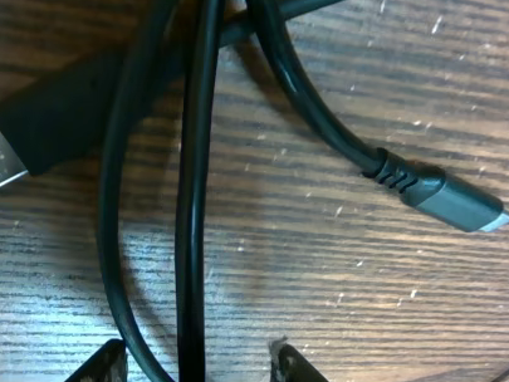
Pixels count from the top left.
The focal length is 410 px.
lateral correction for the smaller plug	Right.
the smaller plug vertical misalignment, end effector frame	Up: 36 mm.
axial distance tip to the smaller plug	18 mm.
